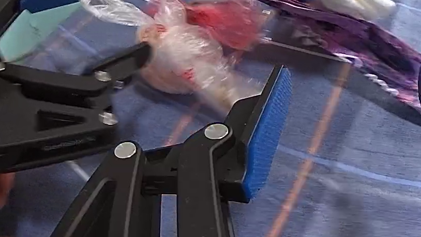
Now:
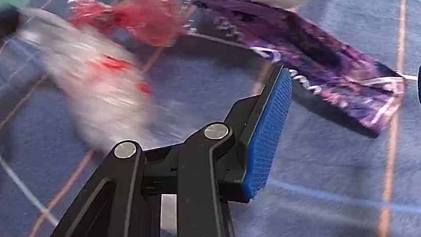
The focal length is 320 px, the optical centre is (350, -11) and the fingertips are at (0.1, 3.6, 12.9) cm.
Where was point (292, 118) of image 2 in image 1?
[371, 117]
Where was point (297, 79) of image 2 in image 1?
[377, 83]
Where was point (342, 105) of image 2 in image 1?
[416, 105]
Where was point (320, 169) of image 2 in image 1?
[400, 160]
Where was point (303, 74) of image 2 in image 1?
[382, 79]
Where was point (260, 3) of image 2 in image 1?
[345, 14]
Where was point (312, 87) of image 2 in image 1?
[390, 89]
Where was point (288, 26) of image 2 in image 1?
[368, 36]
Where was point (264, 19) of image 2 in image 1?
[346, 29]
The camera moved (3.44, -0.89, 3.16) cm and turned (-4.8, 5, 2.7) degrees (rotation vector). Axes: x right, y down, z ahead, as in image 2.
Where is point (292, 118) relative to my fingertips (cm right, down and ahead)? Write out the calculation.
Same point in image 1: (371, 117)
Lens distortion: too large to triangulate
Depth ≈ 17.8 cm
Right of the camera ≈ -3.5 cm
Down from the camera ≈ 7.7 cm
From the fingertips = (right, down, depth) - fingertips = (-3.5, 7.7, 17.8) - (0.1, 3.6, 12.9) = (-3.6, 4.1, 4.9) cm
Between the fingers? no
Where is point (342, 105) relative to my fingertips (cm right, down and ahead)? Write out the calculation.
Same point in image 1: (416, 105)
Lens distortion: too large to triangulate
Depth ≈ 17.7 cm
Right of the camera ≈ -0.5 cm
Down from the camera ≈ 6.7 cm
From the fingertips = (right, down, depth) - fingertips = (-0.5, 6.7, 17.7) - (0.1, 3.6, 12.9) = (-0.6, 3.1, 4.8) cm
Between the fingers? no
